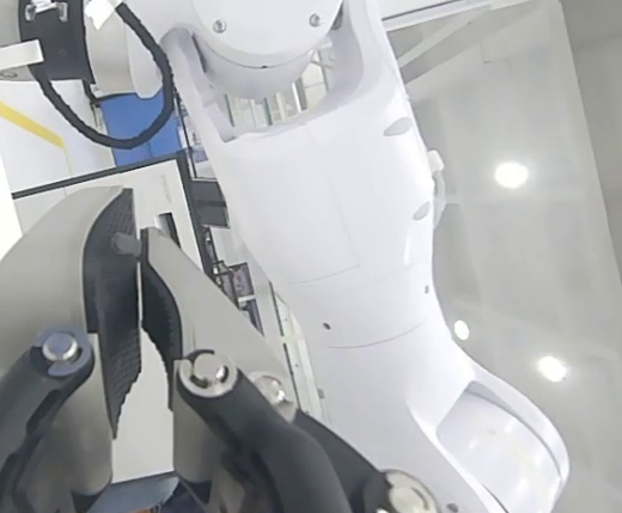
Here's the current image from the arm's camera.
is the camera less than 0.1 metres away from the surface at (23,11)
no
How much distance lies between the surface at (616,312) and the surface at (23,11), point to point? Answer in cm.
426.2 centimetres
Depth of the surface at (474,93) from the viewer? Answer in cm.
423.7 centimetres
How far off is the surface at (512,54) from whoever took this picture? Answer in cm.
399.2 centimetres
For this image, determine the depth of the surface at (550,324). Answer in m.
4.364 metres
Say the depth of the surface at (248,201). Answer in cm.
28.9 centimetres
